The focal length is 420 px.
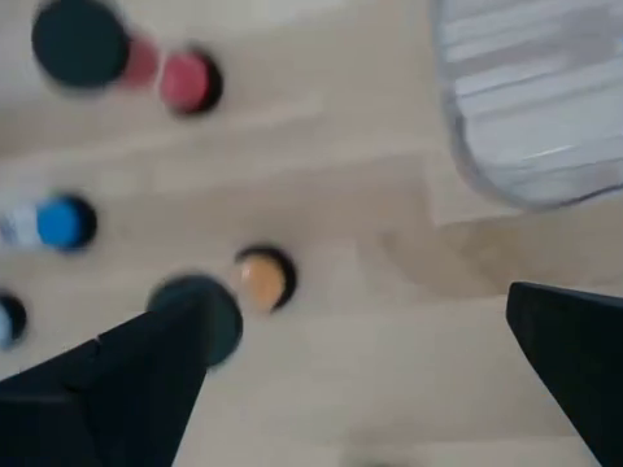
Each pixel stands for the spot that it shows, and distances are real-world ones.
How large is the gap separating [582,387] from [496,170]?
0.183 metres

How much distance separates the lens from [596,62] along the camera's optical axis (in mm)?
222

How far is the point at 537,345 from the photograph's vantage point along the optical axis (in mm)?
94

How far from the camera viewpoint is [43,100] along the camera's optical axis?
12.33 inches

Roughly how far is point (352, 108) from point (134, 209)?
0.555 feet

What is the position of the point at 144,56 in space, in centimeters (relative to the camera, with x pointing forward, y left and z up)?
(20.6, 8.1, 8.6)

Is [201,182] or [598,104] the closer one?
[598,104]

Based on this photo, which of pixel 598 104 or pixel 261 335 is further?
pixel 261 335

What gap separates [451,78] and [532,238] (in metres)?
0.105

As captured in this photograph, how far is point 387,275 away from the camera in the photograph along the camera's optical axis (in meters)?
0.265

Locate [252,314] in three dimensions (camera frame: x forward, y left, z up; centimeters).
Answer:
(29.1, 4.0, -5.6)

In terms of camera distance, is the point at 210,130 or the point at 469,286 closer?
the point at 469,286

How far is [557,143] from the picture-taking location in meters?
0.232

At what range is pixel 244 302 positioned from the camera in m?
0.289

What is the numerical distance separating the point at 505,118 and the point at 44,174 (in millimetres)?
322

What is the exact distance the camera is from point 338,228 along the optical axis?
10.60 inches

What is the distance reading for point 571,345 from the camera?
82 millimetres

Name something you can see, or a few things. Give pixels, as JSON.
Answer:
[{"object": "clear plastic tray", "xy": [591, 104]}]
